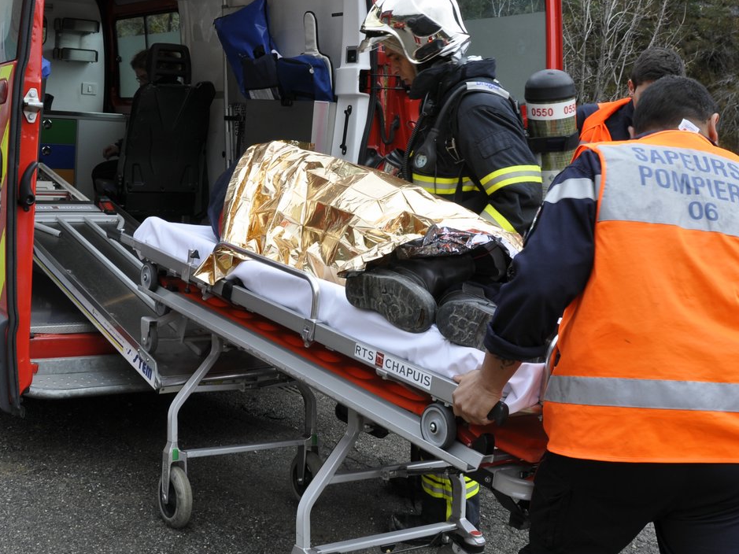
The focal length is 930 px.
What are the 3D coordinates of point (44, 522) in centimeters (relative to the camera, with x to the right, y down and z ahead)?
(-114, 85, 331)

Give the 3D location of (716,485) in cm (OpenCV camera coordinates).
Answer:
(68, 41, 186)

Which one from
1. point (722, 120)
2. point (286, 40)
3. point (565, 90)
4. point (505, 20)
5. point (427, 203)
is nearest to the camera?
point (427, 203)

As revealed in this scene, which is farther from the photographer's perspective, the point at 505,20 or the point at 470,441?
the point at 505,20

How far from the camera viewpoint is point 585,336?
1894mm

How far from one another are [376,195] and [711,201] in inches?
46.7

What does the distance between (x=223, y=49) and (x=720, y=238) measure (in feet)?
14.7

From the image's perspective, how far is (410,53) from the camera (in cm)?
300

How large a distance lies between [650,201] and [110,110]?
6557mm

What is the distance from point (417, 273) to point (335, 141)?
2276 millimetres

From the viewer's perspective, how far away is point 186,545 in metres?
3.22

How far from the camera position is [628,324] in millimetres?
1840

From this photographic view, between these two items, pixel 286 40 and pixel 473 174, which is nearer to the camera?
pixel 473 174

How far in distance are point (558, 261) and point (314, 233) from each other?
48.5 inches

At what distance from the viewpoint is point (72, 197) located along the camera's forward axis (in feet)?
18.4

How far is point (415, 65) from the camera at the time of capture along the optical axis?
9.84 ft

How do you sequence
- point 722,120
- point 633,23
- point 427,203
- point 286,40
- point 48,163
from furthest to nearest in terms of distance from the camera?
point 722,120 > point 633,23 > point 48,163 > point 286,40 > point 427,203

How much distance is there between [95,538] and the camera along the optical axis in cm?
322

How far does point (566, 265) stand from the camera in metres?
1.84

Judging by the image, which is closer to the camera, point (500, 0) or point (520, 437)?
point (520, 437)

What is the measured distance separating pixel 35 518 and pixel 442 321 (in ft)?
6.08

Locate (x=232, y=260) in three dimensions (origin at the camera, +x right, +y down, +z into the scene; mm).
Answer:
(-435, -55, 2973)

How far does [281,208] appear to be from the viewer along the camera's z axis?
10.2 feet
